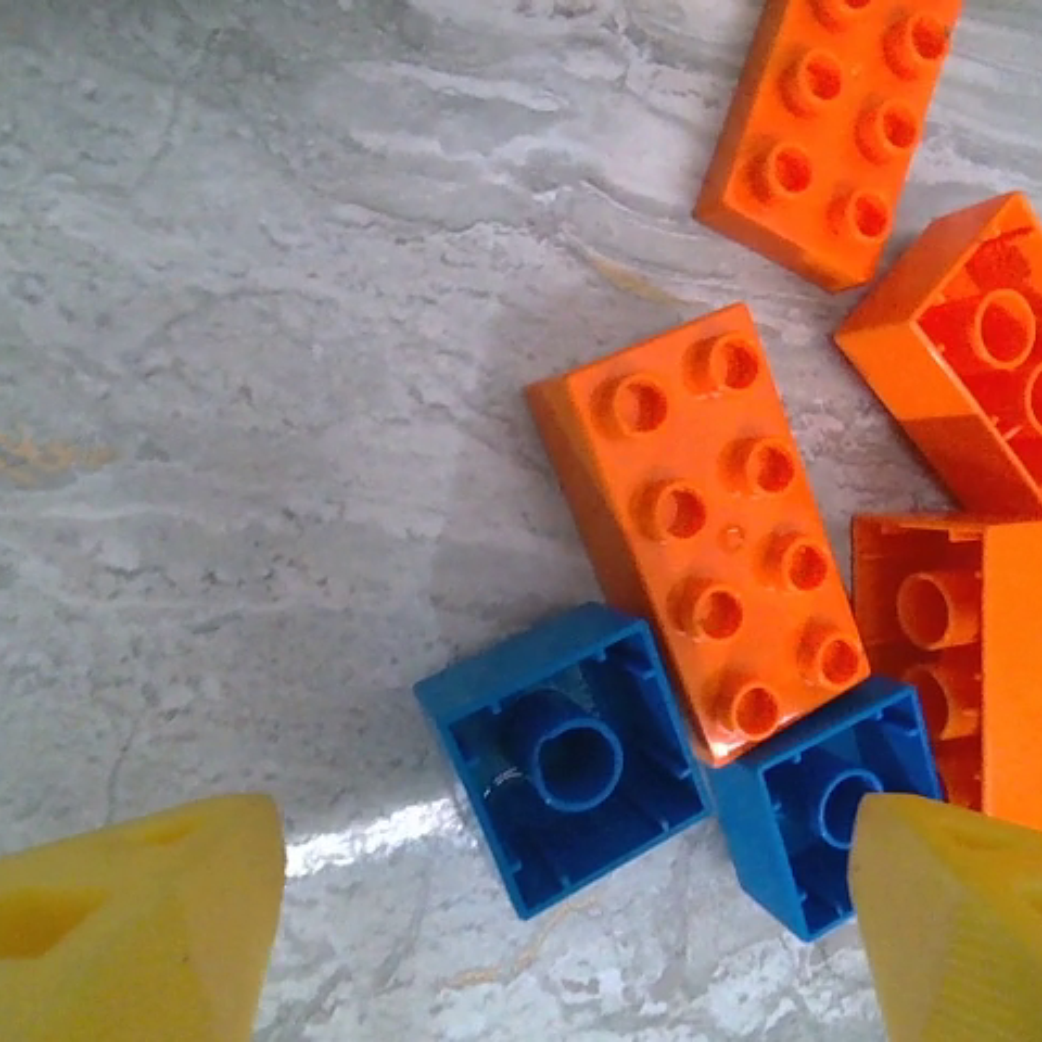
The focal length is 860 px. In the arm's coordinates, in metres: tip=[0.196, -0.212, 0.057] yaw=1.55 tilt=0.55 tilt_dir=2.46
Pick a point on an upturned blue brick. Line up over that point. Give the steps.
Upturned blue brick: at (567, 756)
Going straight down, the gripper lands at: (501, 774)
Error right in the image ~ 0.011 m
Error up in the image ~ 0.000 m
Image right, in the arm's axes = (cos(yaw), sin(yaw)) = (cos(1.55), sin(1.55)) = (0.021, 1.000)
Image up, in the arm's axes = (-sin(yaw), cos(yaw)) = (-1.000, 0.021)
Move = error right * image right + error up * image up = 0.011 * (0.021, 1.000) + 0.000 * (-1.000, 0.021) = (0.000, 0.011) m
Target = tip + move = (0.196, -0.212) + (0.000, 0.011) = (0.196, -0.201) m
Distance to move = sqrt(0.000**2 + 0.011**2) = 0.011 m
Lined up already (within 0.02 m)? 0.011 < 0.02, so yes
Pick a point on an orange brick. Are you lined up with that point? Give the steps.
Orange brick: at (719, 532)
Going straight down, the gripper lands at: (501, 774)
Error right in the image ~ 0.033 m
Error up in the image ~ 0.033 m
Image right, in the arm's axes = (cos(yaw), sin(yaw)) = (cos(1.55), sin(1.55)) = (0.021, 1.000)
Image up, in the arm's axes = (-sin(yaw), cos(yaw)) = (-1.000, 0.021)
Move = error right * image right + error up * image up = 0.033 * (0.021, 1.000) + 0.033 * (-1.000, 0.021) = (-0.032, 0.034) m
Target = tip + move = (0.196, -0.212) + (-0.032, 0.034) = (0.164, -0.178) m
Distance to move = sqrt((-0.032)**2 + 0.034**2) = 0.047 m
Lined up (within 0.02 m)? 0.047 >= 0.02, so no
